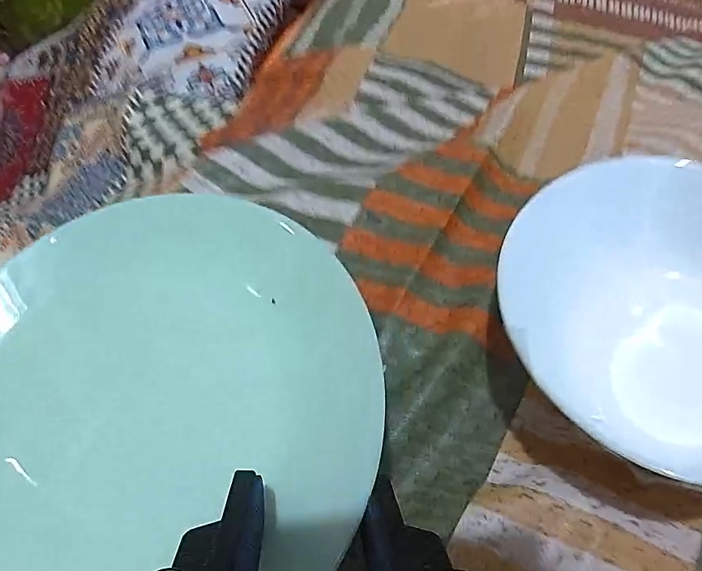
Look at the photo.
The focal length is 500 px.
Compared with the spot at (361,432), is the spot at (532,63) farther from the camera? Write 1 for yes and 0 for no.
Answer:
1
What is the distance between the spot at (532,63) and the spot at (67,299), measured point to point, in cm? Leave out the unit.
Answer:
41
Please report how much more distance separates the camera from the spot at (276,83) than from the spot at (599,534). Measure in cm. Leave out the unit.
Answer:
28
